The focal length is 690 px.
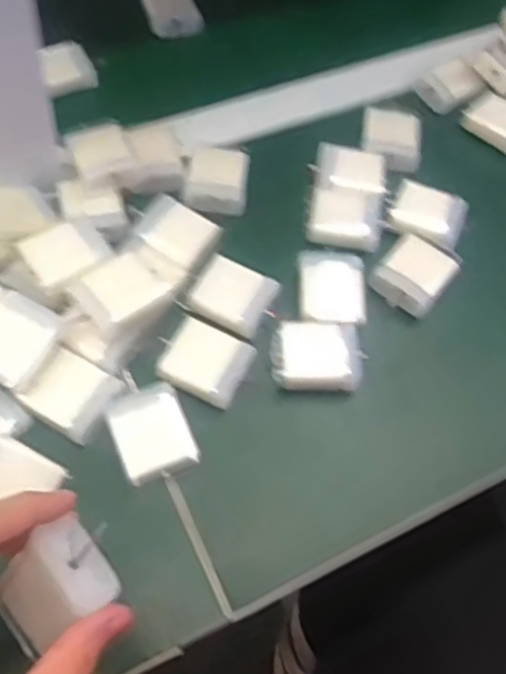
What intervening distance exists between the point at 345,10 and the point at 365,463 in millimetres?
1491

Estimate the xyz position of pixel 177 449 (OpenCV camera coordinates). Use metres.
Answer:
(-0.042, 0.062, 0.395)

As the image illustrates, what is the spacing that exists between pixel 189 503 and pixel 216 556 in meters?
0.031

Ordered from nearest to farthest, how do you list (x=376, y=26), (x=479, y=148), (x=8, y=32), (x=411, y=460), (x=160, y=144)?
(x=8, y=32)
(x=411, y=460)
(x=160, y=144)
(x=479, y=148)
(x=376, y=26)

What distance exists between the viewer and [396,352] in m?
0.455

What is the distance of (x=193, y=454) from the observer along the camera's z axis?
15.60 inches

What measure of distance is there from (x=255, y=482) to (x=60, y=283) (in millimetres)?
165

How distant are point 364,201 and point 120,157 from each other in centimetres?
17.3

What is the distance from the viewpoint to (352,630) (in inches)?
21.37

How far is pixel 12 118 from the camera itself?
415 millimetres

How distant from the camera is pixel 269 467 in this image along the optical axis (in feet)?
1.363

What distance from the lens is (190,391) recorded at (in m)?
0.411

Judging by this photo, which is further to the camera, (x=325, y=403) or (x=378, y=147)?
(x=378, y=147)

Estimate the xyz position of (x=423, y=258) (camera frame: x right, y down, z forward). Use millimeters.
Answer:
(115, -55, 466)

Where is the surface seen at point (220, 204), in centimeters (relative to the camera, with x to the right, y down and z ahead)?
(-2.3, -9.5, 48.3)

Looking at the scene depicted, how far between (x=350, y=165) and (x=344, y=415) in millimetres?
187

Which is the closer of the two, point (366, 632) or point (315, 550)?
point (315, 550)

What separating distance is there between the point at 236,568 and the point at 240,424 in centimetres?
8.0

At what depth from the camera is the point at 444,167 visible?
1.868ft

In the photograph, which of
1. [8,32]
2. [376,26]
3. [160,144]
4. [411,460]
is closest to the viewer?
[8,32]

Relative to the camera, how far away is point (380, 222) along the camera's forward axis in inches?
18.84

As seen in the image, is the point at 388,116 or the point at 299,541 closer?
the point at 299,541

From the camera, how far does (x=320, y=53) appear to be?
5.613ft
